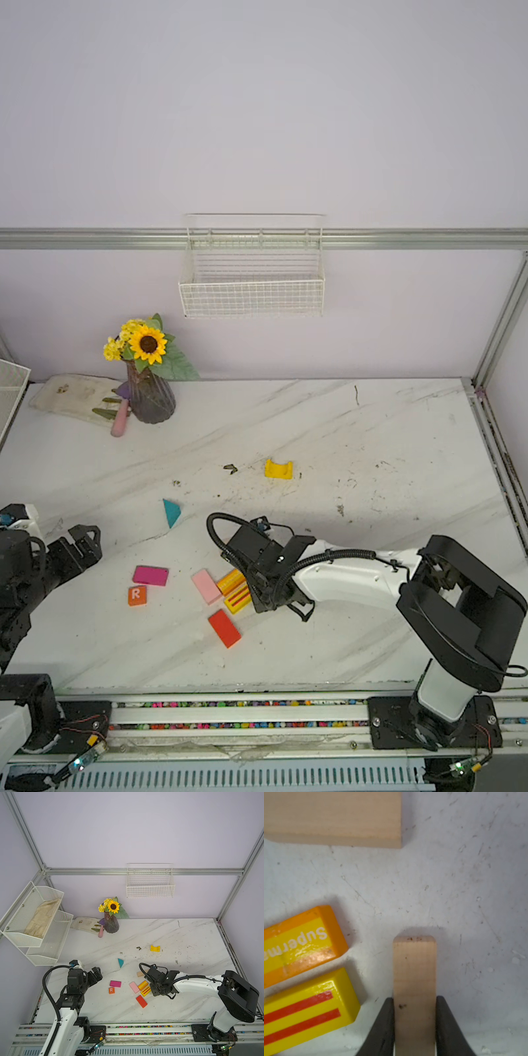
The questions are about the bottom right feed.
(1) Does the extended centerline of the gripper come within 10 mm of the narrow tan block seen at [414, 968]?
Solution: no
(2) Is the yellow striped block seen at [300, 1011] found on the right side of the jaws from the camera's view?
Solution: no
